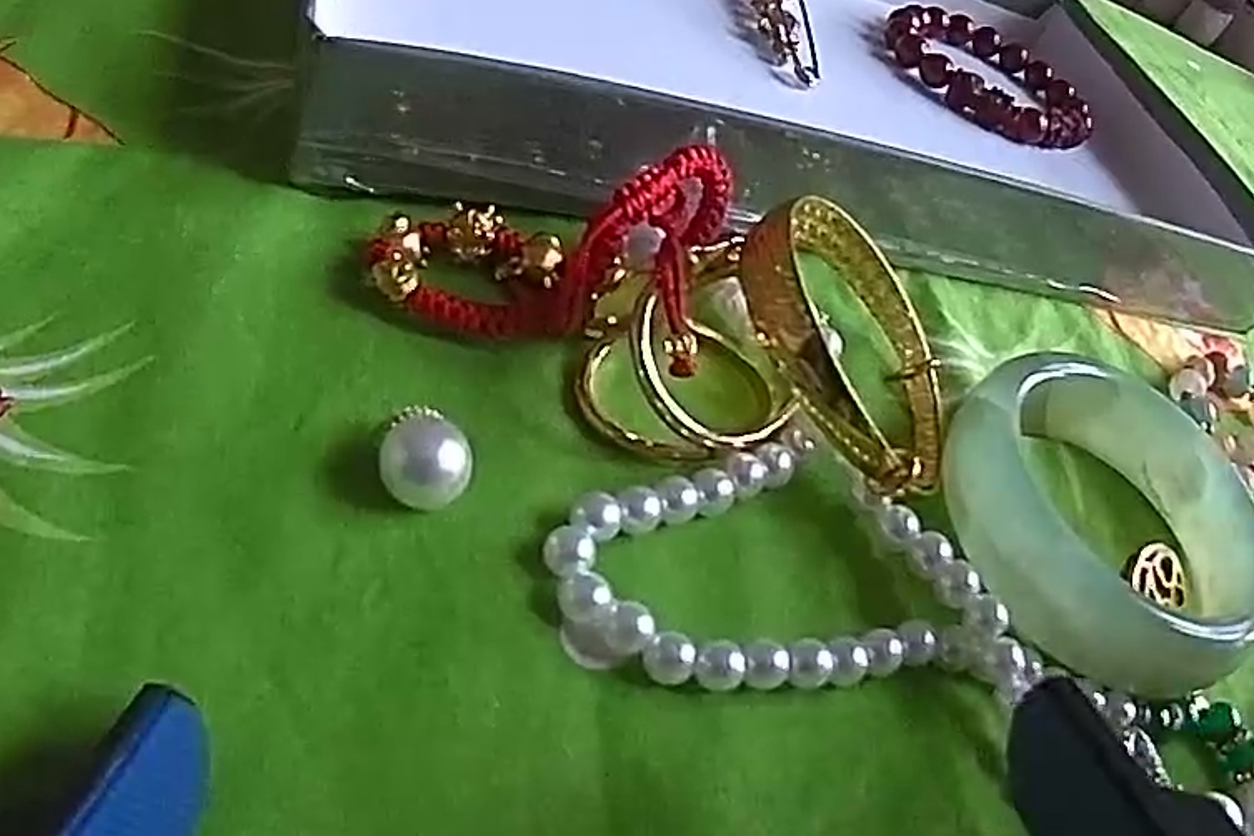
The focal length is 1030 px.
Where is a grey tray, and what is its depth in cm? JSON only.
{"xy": [613, 135], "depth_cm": 19.0}
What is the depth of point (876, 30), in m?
0.332
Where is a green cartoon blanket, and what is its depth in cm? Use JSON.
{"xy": [114, 352], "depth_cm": 15.1}
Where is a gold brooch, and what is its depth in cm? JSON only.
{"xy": [775, 10], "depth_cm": 29.3}
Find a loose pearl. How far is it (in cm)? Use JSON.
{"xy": [425, 463], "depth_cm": 14.6}
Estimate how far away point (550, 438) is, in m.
0.168
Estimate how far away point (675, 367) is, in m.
0.168
